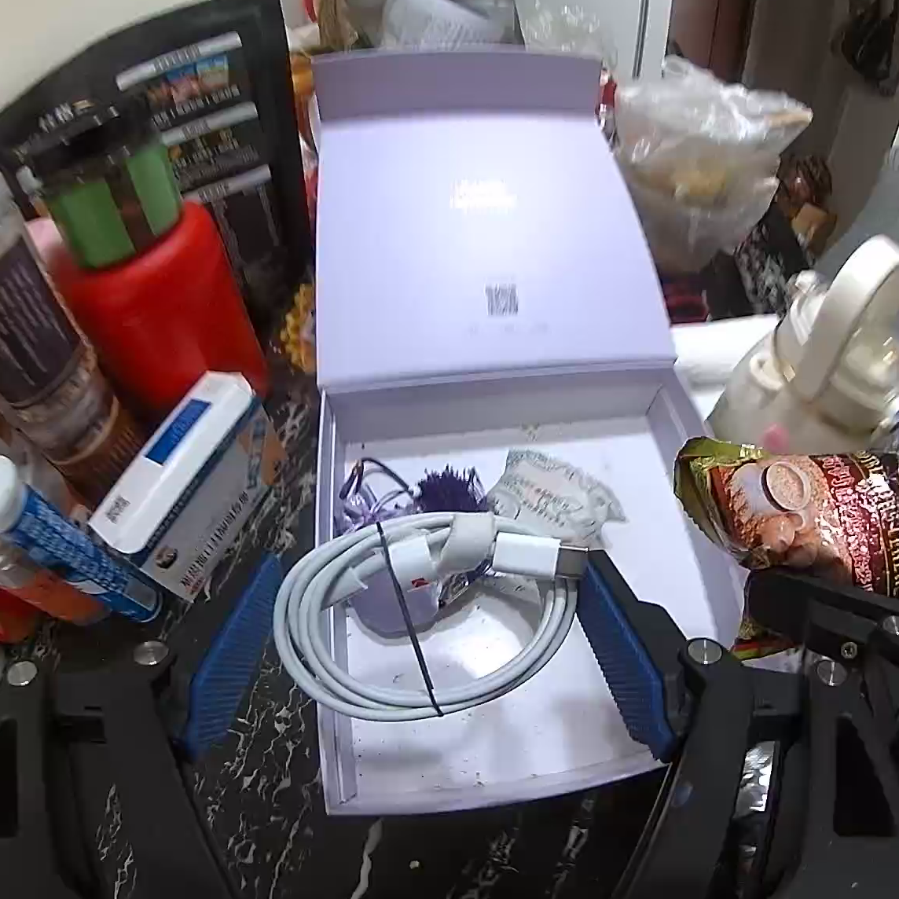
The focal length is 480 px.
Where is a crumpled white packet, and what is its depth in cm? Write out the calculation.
Location: (551, 496)
Opposite edges: (502, 475), (607, 520)
Size in the image = √((607 - 502)² + (520 - 475)²) = 114 px
Real size ≈ 6.1 cm
Depth = focal length · real size / size in the image = 480 · 6.1 / 114 = 25.7 cm
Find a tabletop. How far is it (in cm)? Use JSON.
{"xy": [268, 759], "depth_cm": 20.4}
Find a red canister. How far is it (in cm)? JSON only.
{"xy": [166, 319], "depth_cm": 23.1}
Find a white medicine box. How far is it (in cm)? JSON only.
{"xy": [189, 476], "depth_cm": 22.2}
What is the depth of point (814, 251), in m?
1.51
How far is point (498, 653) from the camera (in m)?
0.23
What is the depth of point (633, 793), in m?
0.18
